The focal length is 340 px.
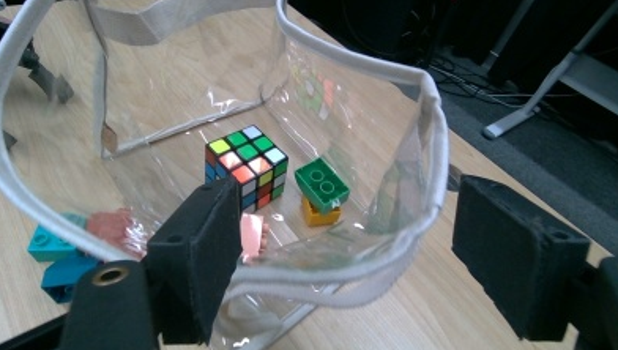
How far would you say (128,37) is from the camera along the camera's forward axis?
0.757ft

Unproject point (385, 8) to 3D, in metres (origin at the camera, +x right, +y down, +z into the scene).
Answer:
(0.351, -0.762, 1.553)

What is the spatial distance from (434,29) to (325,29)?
1.881ft

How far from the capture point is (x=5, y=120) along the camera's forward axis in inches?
13.96

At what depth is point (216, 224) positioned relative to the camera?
0.08 meters

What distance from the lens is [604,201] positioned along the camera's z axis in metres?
1.44

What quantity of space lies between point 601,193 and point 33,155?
76.33 inches

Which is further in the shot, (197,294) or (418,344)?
(418,344)

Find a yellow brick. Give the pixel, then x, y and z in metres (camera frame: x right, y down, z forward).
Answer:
(319, 215), at (0.010, 0.038, 0.328)

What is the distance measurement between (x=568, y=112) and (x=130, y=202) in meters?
2.11

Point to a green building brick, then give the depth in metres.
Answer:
(322, 180), 0.328 metres

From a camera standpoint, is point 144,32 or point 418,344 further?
point 418,344

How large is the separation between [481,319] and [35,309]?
1.202 feet

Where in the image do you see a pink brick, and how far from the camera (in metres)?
(254, 237), 0.295 metres

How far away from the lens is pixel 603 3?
145.5 cm

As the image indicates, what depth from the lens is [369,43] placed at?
66.95 inches

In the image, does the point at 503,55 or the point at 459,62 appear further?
the point at 459,62

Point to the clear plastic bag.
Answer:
[410, 74]

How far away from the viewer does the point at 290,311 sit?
0.28 metres

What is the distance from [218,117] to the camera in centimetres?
41.1

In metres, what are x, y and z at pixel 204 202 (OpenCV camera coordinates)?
(-0.025, 0.007, 0.082)
